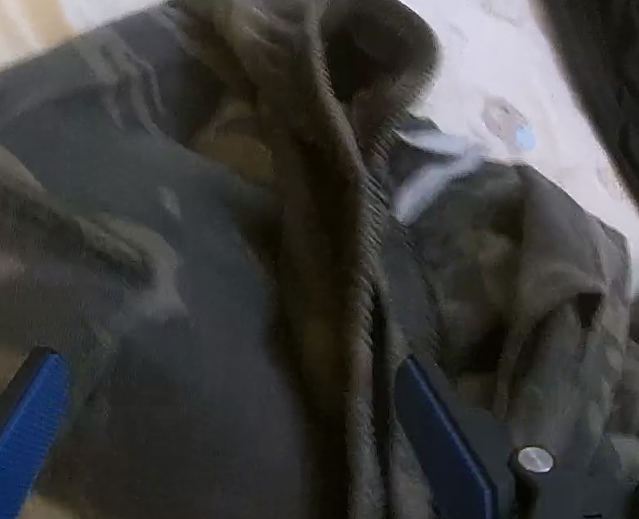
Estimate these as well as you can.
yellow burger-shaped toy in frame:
no
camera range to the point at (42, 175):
126 mm
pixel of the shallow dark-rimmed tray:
no shallow dark-rimmed tray in this image
